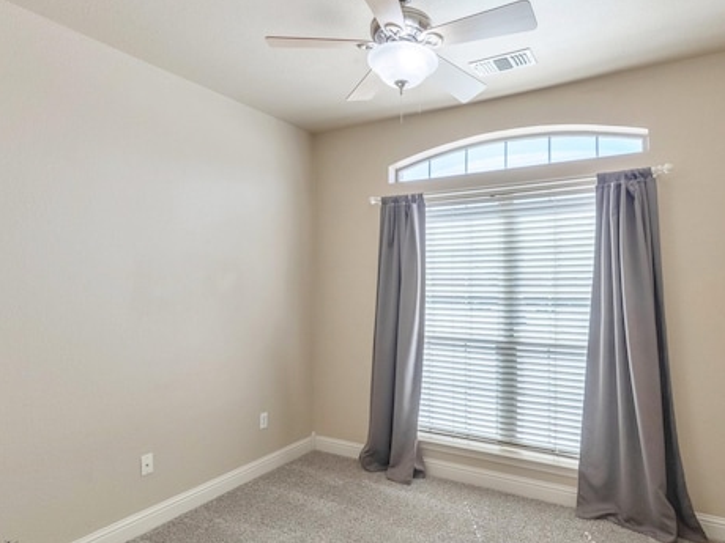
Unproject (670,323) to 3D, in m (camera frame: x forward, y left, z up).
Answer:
(2.47, -1.71, -0.29)

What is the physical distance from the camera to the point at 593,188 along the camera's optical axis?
8.93ft

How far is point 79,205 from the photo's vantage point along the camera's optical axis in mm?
2469

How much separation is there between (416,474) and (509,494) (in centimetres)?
65

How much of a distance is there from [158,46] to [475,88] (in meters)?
1.66

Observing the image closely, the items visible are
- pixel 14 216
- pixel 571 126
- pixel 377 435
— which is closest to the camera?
pixel 14 216

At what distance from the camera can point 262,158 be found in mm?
3509

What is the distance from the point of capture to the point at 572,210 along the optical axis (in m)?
2.82

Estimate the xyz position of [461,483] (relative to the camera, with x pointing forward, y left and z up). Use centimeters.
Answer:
(314, -68, -145)

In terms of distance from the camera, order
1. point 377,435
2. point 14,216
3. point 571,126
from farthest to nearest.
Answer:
point 377,435 > point 571,126 > point 14,216

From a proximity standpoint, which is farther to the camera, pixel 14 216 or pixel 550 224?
pixel 550 224

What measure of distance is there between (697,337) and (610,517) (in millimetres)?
1125

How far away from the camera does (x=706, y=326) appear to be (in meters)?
2.37

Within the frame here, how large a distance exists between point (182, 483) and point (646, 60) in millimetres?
3635

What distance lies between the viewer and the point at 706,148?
2382mm

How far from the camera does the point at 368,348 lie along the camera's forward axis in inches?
144

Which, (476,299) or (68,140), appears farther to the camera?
(476,299)

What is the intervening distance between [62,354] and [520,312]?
2.57m

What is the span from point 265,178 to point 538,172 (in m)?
1.93

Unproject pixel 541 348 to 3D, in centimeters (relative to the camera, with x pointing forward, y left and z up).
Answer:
(293, -116, -50)

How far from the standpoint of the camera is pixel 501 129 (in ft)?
10.0

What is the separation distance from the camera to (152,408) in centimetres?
278

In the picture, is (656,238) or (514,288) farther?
(514,288)
